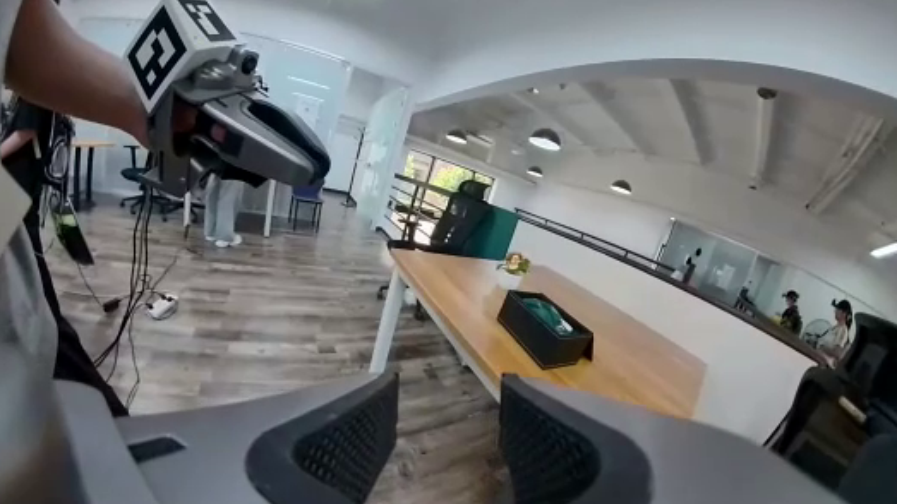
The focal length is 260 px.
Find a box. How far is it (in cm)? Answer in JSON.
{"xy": [551, 350], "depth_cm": 51.9}
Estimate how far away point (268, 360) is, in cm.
111.1
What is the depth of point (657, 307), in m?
1.010
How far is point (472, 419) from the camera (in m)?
1.225
